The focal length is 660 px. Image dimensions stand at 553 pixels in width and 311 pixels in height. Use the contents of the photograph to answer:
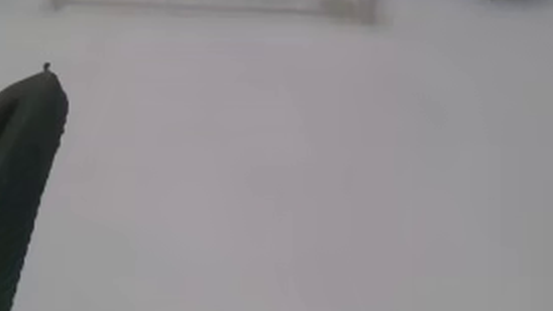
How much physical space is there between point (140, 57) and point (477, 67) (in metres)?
0.224

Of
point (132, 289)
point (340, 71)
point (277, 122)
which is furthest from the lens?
point (340, 71)

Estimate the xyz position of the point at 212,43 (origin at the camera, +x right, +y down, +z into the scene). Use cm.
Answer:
(-4.4, -7.7, 44.6)

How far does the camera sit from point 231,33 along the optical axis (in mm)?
456

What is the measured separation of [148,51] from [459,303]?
256 millimetres

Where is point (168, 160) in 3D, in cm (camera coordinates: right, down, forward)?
(-5.9, 0.3, 35.8)

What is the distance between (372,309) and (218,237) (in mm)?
80

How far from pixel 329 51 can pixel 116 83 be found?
5.66 inches

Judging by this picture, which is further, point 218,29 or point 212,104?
point 218,29

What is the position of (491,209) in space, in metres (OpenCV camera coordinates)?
(0.111, 0.027, 0.341)

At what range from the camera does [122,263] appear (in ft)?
1.003

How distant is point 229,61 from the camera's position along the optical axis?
0.430 metres

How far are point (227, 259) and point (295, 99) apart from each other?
129 millimetres

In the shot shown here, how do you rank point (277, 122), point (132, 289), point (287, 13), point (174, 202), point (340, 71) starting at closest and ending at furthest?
point (132, 289), point (174, 202), point (277, 122), point (340, 71), point (287, 13)

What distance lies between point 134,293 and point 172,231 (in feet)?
0.129

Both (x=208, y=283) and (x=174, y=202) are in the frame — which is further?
(x=174, y=202)

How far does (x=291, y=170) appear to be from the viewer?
35.7 cm

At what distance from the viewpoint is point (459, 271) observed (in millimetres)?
311

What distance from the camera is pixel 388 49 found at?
1.473 feet

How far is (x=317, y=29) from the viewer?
465 millimetres

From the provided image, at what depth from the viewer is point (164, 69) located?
420mm

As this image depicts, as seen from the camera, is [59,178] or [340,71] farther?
[340,71]

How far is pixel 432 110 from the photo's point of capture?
1.314ft
